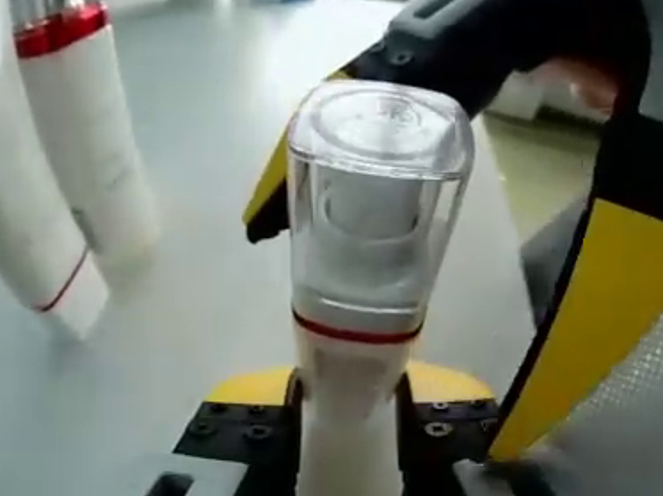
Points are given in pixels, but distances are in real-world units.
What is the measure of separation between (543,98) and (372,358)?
7.643 ft

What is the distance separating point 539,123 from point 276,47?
1932 mm

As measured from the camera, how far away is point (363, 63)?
10.6 centimetres

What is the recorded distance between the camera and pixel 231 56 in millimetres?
403

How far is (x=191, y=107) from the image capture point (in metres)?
0.305

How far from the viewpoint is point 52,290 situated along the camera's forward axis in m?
0.121

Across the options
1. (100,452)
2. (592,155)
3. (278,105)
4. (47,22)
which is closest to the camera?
(47,22)

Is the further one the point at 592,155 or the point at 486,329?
the point at 592,155

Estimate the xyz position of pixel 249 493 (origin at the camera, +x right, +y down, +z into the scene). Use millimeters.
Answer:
(-15, 46, 59)

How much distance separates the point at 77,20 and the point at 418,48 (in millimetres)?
124

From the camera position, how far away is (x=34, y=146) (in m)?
0.101

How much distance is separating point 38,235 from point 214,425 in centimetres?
9.7

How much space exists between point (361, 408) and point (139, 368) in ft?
0.334

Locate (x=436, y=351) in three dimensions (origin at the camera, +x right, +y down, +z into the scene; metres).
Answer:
(0.047, 0.047, 0.160)

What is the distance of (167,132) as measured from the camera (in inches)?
10.75

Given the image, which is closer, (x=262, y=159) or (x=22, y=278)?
(x=22, y=278)

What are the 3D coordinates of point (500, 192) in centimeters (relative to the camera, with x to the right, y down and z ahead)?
(11.7, -3.6, 24.1)

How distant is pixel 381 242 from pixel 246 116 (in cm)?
27.2

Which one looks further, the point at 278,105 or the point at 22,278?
the point at 278,105

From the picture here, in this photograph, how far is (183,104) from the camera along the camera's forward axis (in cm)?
31.0

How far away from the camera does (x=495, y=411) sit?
8.1 cm

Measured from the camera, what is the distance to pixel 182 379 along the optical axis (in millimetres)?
143

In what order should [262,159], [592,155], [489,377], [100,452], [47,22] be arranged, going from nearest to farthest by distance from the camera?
1. [47,22]
2. [100,452]
3. [489,377]
4. [262,159]
5. [592,155]
